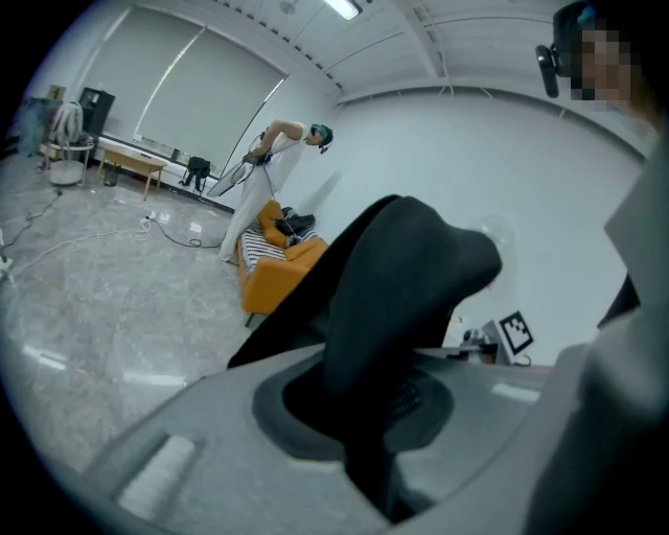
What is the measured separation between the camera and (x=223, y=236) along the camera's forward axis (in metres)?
1.588

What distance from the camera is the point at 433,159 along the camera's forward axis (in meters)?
1.003

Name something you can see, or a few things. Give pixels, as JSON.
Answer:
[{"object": "bag", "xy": [401, 272]}]

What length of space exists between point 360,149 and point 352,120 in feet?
2.782

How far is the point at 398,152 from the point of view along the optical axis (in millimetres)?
1222

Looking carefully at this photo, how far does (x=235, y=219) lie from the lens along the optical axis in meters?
1.214

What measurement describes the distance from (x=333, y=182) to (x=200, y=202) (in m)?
2.080

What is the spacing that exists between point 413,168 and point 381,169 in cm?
31.7

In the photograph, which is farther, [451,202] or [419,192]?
[419,192]

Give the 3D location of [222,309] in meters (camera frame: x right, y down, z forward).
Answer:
(-0.822, 0.303, 0.933)

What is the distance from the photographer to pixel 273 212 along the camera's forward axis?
1.785 metres

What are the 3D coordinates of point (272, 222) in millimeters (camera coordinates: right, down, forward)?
(-720, -475, 1572)

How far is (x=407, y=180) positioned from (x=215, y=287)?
172.9 cm

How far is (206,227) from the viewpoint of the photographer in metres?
1.526

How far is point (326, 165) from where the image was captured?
6.135 feet

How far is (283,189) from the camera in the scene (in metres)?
2.403

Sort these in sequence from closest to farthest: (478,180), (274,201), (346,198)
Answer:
(478,180), (346,198), (274,201)

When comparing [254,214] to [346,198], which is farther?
[346,198]
